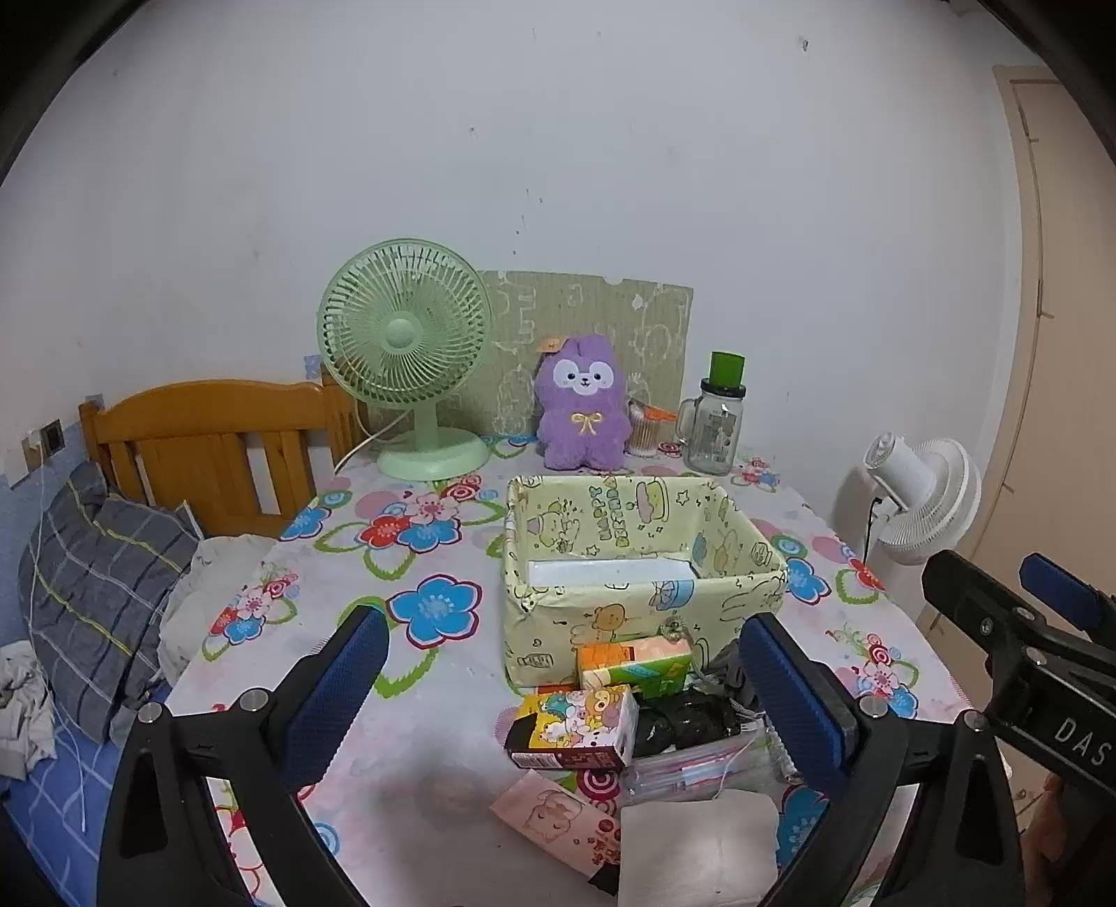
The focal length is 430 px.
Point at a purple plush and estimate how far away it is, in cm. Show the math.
Location: (579, 382)
Edge pixels: (542, 406), (625, 401)
Span in the image = sqrt((625 - 542)^2 + (406 - 401)^2) = 83 px
Physical span: about 12.5 cm
Distance = focal length * physical span / span in the image = 430 * 12.5 / 83 = 64.8 cm
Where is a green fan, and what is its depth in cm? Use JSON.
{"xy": [404, 316], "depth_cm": 43.5}
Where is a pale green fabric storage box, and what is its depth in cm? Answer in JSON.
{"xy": [559, 518], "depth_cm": 39.1}
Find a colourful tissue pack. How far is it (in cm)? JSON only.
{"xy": [656, 665], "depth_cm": 25.1}
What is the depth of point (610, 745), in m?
0.20
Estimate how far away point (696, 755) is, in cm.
21.1
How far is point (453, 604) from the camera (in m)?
0.36
